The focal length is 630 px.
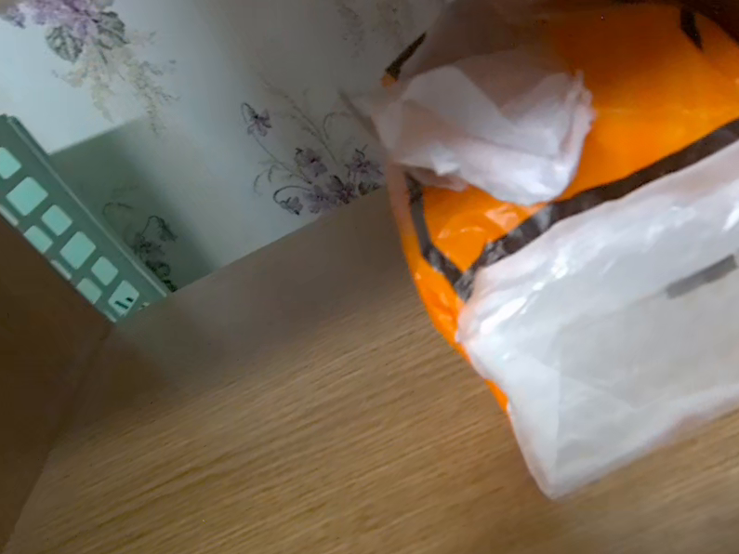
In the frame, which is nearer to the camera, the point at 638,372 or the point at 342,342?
the point at 638,372

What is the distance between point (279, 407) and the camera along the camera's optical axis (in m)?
0.243

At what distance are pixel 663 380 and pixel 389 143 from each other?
84 mm

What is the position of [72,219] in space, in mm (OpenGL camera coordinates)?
(-176, 34, -426)

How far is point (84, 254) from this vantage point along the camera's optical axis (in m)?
0.430

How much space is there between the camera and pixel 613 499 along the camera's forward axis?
0.143 m

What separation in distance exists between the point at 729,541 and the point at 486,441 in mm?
69

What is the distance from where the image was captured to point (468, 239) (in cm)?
14.1

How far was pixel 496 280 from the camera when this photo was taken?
0.136 m

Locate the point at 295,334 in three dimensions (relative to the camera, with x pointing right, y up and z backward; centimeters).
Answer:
(-2.8, -2.2, -27.5)

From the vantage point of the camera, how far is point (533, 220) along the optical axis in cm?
13.5

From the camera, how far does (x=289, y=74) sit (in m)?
0.440

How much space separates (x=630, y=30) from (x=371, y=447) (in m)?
0.136

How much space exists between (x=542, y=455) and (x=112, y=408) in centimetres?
22.3

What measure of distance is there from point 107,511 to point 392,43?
0.297m

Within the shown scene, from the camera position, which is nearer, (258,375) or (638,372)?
(638,372)

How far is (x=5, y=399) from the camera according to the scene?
31.7 cm

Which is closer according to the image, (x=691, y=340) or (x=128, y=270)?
(x=691, y=340)

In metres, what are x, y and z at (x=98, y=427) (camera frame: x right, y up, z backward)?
(-0.114, -0.061, -0.304)

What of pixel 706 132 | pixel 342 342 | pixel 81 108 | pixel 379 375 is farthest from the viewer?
pixel 81 108

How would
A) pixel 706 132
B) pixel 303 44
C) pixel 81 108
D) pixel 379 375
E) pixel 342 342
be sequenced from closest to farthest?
pixel 706 132 → pixel 379 375 → pixel 342 342 → pixel 303 44 → pixel 81 108

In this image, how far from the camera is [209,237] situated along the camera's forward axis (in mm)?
528

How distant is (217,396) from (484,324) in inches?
6.35
